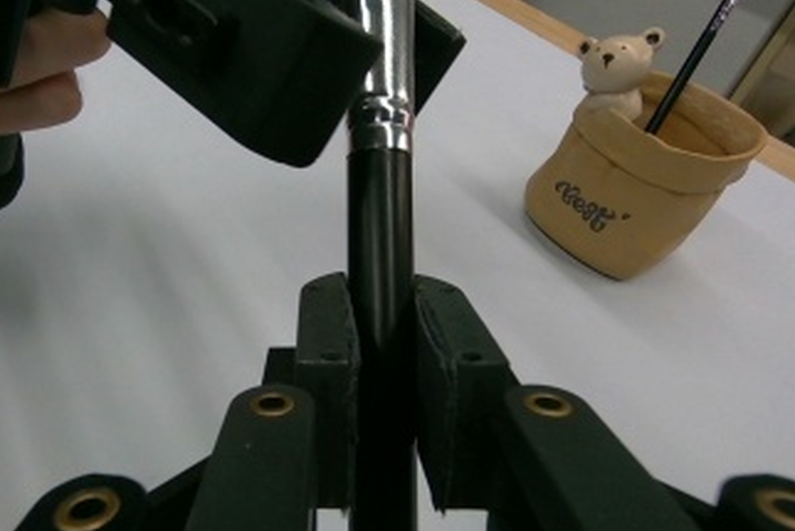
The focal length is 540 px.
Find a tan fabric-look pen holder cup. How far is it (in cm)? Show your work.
Location: (625, 186)
Edge pixels: (566, 248), (704, 90)
Span in the image = sqrt((704 - 566)^2 + (248 - 90)^2) = 210 px
Actual span: about 9.8 cm
Distance = focal length * actual span / span in the image = 540 * 9.8 / 210 = 25.2 cm
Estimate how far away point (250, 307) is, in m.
0.244
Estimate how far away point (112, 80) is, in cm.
36.4
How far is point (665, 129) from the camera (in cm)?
27.6
